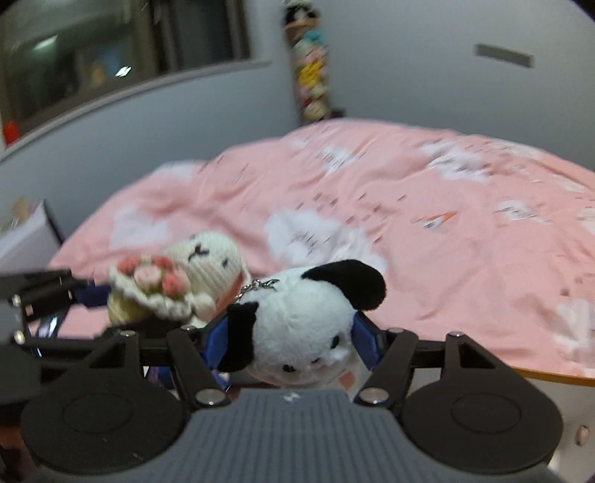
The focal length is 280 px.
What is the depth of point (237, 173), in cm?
77.8
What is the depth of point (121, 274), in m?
0.149
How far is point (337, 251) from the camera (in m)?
0.517
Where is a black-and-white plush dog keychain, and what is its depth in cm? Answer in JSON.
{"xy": [290, 322], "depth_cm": 11.4}
